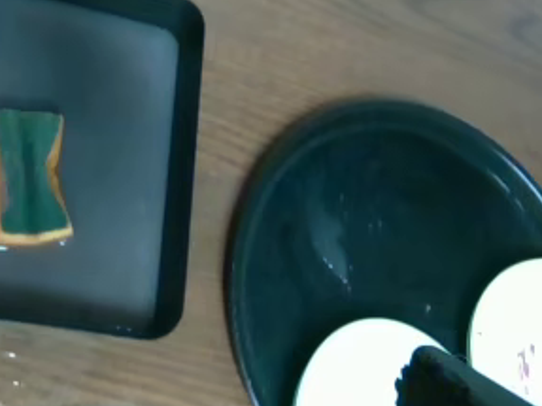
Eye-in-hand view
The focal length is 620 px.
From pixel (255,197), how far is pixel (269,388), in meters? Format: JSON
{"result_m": 0.145}
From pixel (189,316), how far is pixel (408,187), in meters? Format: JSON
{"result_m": 0.241}
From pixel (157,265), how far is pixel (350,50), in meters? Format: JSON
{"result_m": 0.290}
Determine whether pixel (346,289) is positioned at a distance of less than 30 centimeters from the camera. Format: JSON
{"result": false}
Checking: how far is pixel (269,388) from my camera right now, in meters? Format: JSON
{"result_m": 0.471}
